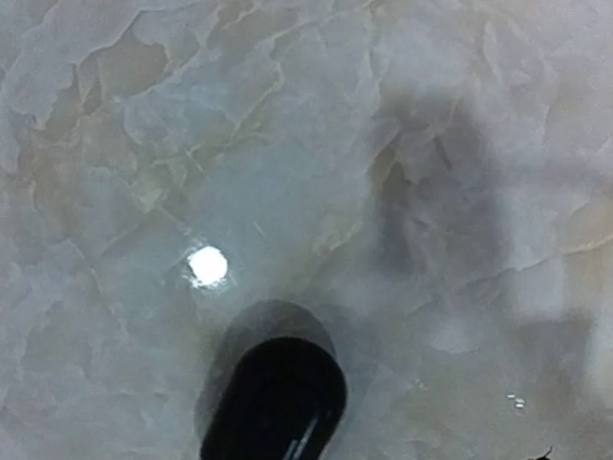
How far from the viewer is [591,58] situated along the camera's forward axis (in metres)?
0.17

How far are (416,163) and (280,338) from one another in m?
0.08

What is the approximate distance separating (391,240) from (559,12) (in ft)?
0.39

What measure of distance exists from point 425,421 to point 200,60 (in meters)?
0.16

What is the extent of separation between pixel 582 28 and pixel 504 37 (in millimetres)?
39

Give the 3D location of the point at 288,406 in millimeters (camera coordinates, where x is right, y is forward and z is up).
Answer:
(-6, 155, -57)

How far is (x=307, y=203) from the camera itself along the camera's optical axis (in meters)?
0.17

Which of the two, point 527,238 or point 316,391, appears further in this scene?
point 527,238

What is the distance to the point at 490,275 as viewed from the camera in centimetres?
17.6

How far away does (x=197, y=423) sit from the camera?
0.18m

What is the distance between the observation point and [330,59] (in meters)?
0.17

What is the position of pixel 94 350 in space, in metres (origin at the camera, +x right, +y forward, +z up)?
(-0.080, 0.175, -0.046)

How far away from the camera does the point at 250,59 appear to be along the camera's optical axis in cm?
17.5

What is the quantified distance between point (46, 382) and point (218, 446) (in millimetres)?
77

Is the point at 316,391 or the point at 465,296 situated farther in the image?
the point at 465,296

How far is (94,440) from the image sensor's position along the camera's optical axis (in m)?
0.18

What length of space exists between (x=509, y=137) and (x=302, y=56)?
82mm

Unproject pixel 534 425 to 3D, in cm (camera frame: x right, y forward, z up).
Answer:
(9.2, 17.7, -7.8)

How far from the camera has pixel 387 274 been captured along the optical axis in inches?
6.92

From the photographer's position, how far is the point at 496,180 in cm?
17.6
